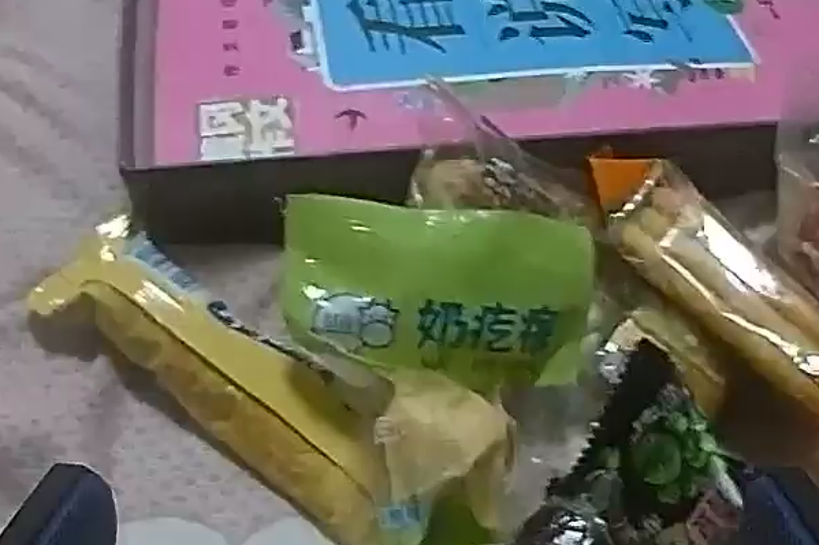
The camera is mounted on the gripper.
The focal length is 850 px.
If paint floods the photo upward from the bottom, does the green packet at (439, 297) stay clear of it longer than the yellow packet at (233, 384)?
Yes
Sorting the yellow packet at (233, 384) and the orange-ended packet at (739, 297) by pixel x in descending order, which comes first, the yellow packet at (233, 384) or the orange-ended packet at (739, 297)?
The orange-ended packet
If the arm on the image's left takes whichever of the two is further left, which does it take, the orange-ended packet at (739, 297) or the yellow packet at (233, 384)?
The yellow packet
